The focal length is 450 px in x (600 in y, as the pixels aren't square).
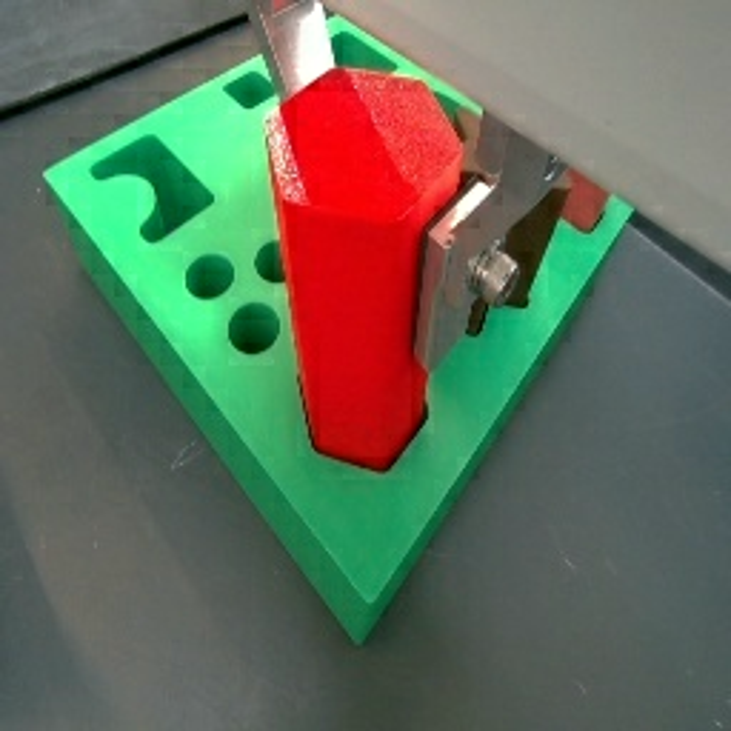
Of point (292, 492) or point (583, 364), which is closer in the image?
point (292, 492)

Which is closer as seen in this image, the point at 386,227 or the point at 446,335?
the point at 386,227

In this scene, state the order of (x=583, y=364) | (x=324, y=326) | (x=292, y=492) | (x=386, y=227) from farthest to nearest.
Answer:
(x=583, y=364)
(x=292, y=492)
(x=324, y=326)
(x=386, y=227)

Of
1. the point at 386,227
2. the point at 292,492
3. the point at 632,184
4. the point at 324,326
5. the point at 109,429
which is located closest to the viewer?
the point at 632,184

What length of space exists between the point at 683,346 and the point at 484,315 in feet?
0.534

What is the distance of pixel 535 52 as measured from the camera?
6.6 centimetres

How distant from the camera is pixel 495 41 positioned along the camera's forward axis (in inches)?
2.77

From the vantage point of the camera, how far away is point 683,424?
244 mm

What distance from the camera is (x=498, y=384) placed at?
0.610 feet

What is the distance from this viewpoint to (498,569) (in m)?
0.201

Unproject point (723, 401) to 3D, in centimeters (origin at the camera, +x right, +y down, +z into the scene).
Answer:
(21.0, 1.5, 25.3)

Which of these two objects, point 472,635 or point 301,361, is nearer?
point 301,361

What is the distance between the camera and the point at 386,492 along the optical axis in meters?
0.161

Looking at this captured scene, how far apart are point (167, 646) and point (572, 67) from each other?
0.196m

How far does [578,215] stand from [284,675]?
21.8cm

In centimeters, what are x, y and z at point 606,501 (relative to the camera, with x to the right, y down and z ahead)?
(12.4, 5.1, 22.0)

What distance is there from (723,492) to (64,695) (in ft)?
1.014

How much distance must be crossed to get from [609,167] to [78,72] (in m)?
0.404

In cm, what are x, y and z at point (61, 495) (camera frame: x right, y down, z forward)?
(-13.6, 4.5, 20.3)

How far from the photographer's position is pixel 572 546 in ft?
0.683

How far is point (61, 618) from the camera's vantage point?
180mm

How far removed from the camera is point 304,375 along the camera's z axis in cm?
14.9

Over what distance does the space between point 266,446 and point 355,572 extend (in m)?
0.047
